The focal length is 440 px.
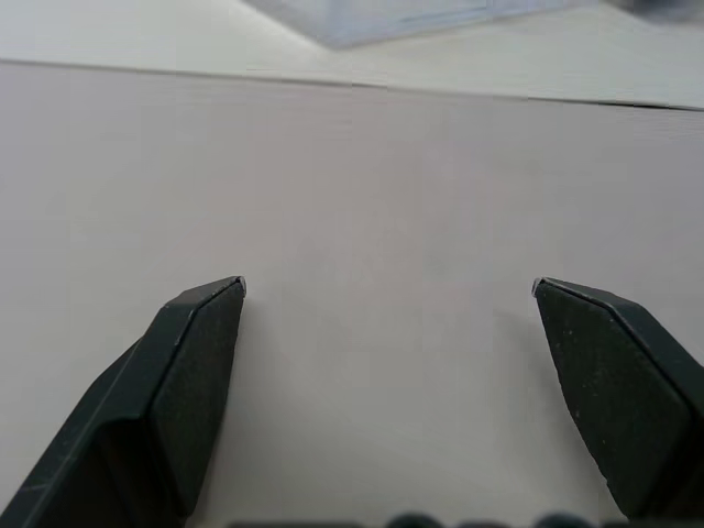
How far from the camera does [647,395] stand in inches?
2.52

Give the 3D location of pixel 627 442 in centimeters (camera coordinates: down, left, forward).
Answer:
(2.9, -4.4, 6.8)

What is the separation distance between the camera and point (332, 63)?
188 mm

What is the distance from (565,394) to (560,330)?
13 millimetres

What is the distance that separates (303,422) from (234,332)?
0.077 ft

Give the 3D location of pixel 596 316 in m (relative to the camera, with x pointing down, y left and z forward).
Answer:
(0.009, -0.044, 0.077)

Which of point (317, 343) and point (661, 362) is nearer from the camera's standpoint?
point (661, 362)

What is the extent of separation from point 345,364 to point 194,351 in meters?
0.04

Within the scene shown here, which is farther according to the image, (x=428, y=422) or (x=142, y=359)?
(x=428, y=422)

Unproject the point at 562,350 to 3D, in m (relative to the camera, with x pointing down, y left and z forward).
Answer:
(0.017, -0.043, 0.087)

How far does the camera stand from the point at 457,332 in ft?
0.34

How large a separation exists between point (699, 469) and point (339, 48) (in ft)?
0.64

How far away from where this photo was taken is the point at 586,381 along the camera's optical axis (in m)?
0.08

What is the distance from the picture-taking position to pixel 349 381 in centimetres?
9.6

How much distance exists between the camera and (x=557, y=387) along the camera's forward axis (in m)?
0.10

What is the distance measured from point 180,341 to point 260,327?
0.118 ft

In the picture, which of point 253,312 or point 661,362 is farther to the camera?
point 253,312

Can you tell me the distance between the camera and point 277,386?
0.09 metres

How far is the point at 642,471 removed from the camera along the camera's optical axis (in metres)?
0.07

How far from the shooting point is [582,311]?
81 millimetres
